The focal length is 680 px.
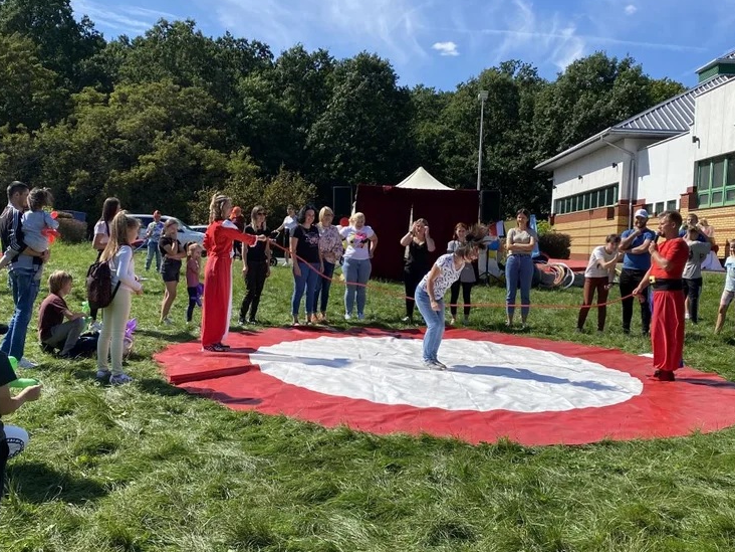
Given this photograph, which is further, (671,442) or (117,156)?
(117,156)

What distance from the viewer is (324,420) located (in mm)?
5254

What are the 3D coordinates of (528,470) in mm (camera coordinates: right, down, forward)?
(956, 1149, 4111)

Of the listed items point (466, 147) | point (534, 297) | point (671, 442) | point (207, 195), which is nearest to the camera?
point (671, 442)

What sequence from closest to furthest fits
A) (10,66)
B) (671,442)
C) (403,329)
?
(671,442) → (403,329) → (10,66)

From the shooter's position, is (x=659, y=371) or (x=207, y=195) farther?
(x=207, y=195)

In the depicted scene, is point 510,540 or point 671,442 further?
point 671,442

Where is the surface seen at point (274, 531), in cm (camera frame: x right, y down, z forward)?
(-44, 120, 323)

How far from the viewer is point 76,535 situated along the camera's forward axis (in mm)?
3144

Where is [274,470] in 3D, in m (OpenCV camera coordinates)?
(-0.55, 1.15, 4.05)

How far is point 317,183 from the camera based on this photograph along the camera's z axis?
137 ft

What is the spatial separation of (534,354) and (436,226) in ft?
29.0

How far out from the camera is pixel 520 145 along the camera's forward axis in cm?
4370

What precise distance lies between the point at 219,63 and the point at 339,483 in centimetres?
4439

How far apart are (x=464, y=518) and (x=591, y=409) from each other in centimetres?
287

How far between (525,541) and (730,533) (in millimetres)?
1010

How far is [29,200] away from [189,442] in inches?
125

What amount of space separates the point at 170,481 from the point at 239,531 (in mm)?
782

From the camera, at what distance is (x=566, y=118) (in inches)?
1642

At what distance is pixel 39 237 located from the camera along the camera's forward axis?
6.09m

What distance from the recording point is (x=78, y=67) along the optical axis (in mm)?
47701

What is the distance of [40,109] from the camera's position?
36.6m

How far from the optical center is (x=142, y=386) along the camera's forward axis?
582cm
